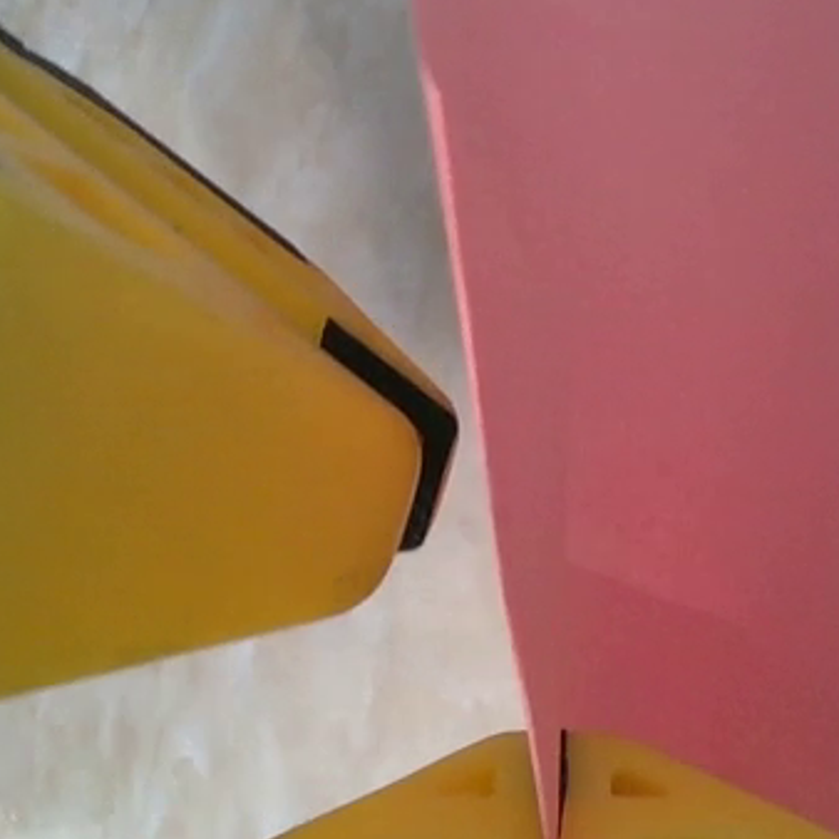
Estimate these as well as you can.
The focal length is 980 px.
What is the two-direction offset between the gripper axis and the pink paper at pixel (753, 58)? 2.6 cm right; 6.0 cm up
Robot, how far forward along the approach axis is the pink paper at pixel (753, 58) from your fingertips? 6.5 cm
